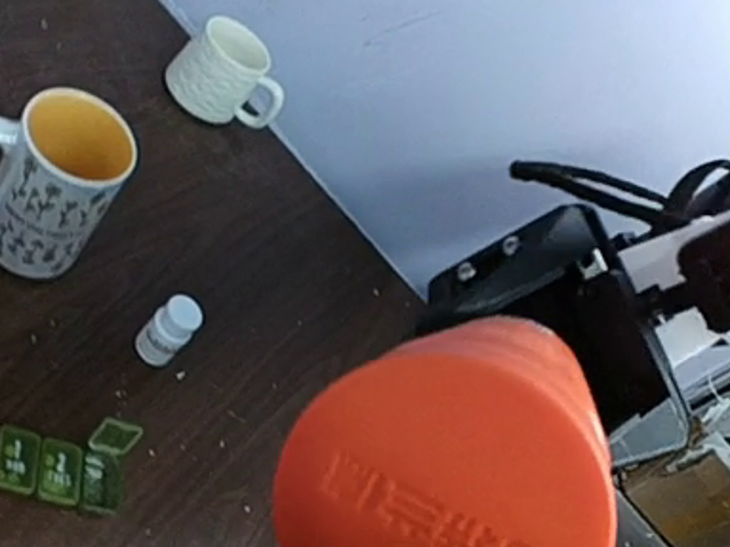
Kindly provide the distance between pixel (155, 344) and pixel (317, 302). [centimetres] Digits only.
23.2

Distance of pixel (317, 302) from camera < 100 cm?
Yes.

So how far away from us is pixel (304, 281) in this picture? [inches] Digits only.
26.8

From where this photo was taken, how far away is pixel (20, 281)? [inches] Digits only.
17.5

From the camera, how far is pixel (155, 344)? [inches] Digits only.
18.6

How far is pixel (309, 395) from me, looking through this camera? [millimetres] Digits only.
590

